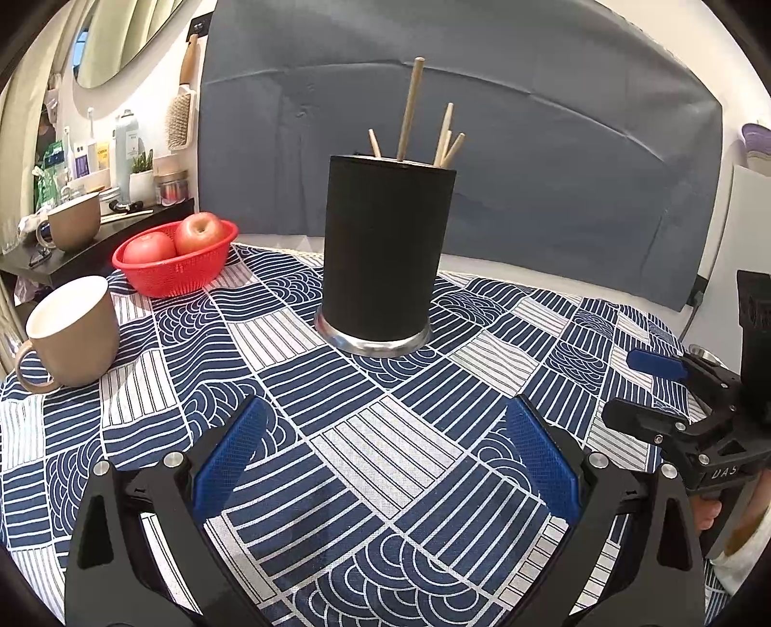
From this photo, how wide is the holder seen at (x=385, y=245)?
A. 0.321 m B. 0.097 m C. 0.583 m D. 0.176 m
B
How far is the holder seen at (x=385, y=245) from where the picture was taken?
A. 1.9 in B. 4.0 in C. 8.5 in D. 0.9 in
C
